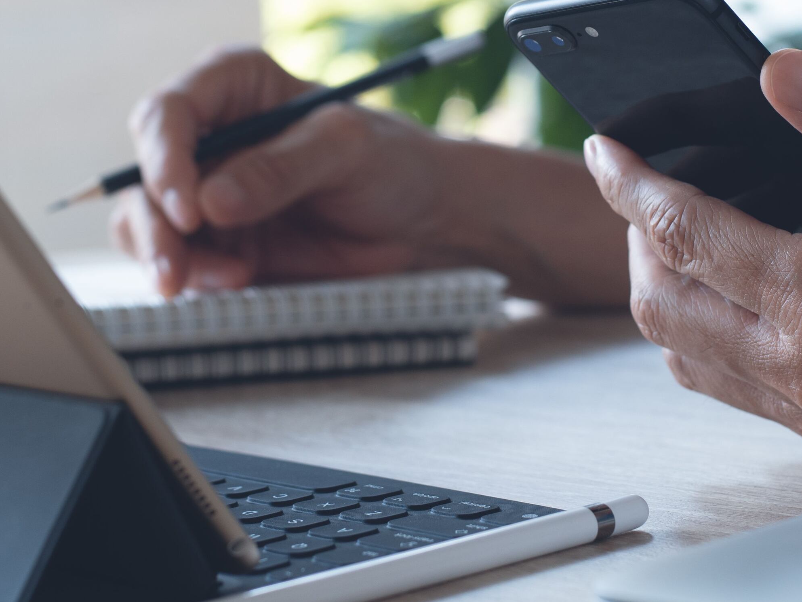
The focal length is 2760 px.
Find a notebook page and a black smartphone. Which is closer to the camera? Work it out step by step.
Notebook page: at (280, 304), depth ≈ 96.5 cm
Black smartphone: at (692, 102), depth ≈ 78.5 cm
Depths: 78.5 < 96.5
Answer: black smartphone
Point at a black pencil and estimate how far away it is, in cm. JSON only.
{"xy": [292, 110], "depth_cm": 105.5}
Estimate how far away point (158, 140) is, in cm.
104.3
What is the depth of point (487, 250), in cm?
110.8
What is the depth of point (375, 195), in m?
1.09
